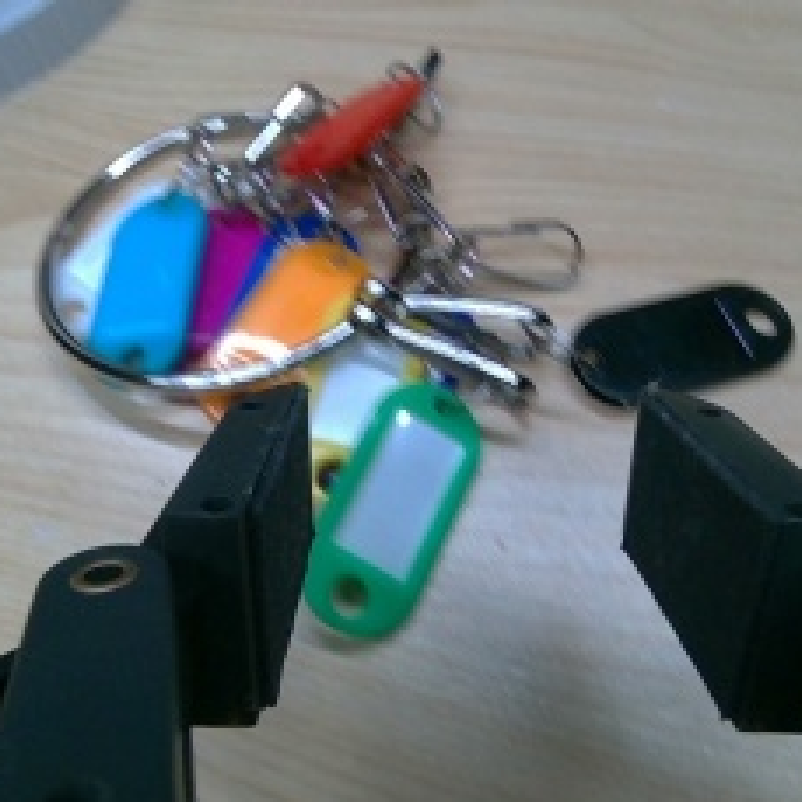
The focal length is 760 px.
To bring the black tag located at (684,341) toward the green tag located at (401,481), should the gripper drag it leftward in the image?
A: yes
B: no
A: yes
To drag the orange tag located at (299,302) away from the black tag located at (684,341), should I pull it leftward in the picture?
A: no
B: yes
B: yes
Scanning this photo from top to bottom, which of the orange tag located at (299,302) or the green tag located at (401,481) do you reach last?
A: the orange tag
B: the green tag
B: the green tag
If this photo were rotated 180 degrees, which would then sit nearer the top edge, the black tag located at (684,341) or the green tag located at (401,481)?
A: the black tag
B: the green tag
B: the green tag
